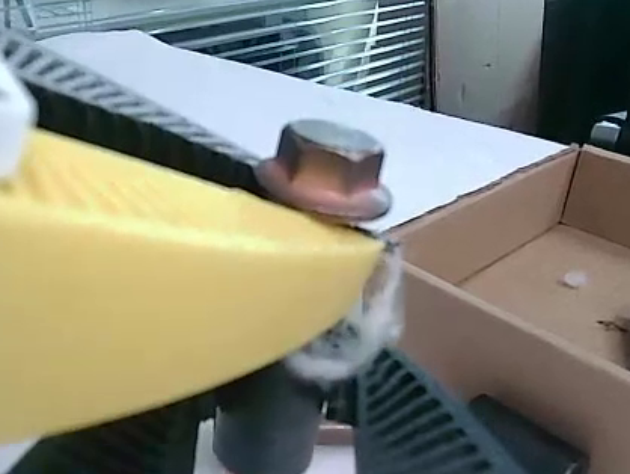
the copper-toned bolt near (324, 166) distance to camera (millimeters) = 98
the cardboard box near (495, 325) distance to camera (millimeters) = 216
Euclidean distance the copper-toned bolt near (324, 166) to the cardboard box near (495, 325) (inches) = 5
